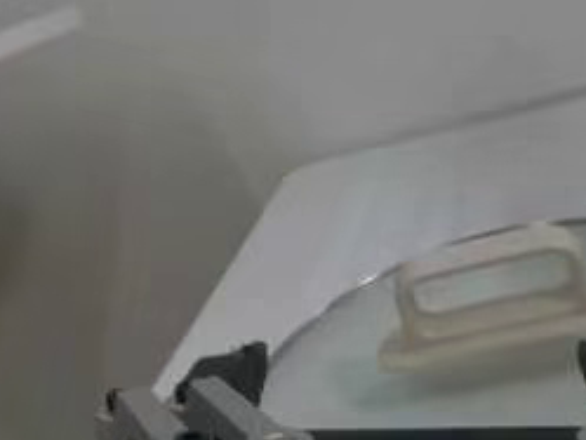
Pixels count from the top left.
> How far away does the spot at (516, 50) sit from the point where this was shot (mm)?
It's roughly 676mm from the lens.
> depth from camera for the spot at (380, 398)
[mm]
381mm.
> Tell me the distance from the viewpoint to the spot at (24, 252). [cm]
Approximately 89.9cm.
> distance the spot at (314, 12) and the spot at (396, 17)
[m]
Looks like 0.076m.
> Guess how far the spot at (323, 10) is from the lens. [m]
I'd estimate 0.702m.
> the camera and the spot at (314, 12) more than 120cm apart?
No
